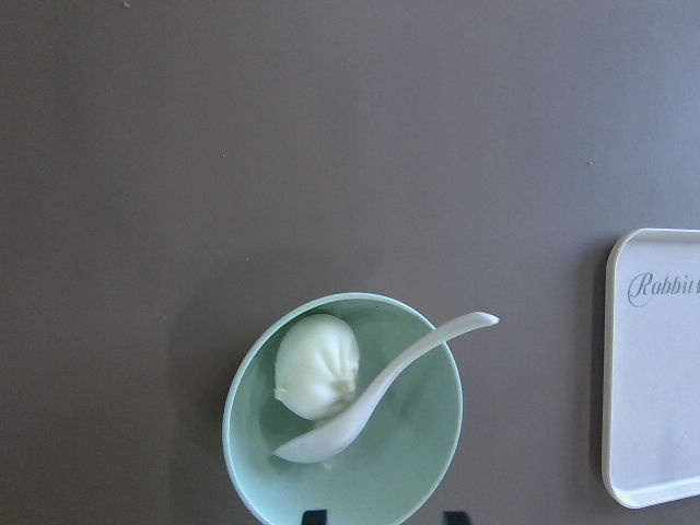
1. how far is it pixel (658,424) to pixel (200,387)
[A] 6.9 in
[B] 14.5 in
B
2. I want to know how far pixel (200,387) is from the camera.
[A] 11.7 in
[B] 5.8 in
A
3. Looking at this photo, would you say pixel (443,255) is nearer to the camera than pixel (130,276)?
[A] No
[B] Yes
A
4. Tell me the distance from the viewpoint to pixel (273,153).
[A] 12.2 in
[B] 8.4 in
A
5. Can you tell how far pixel (658,424) is from the camera?
[A] 7.6 in
[B] 16.5 in
[C] 5.1 in
[D] 11.2 in
B
6. So how far away from us is pixel (560,364) in this picture?
[A] 22.1 in
[B] 10.4 in
[C] 15.2 in
[D] 32.3 in
C
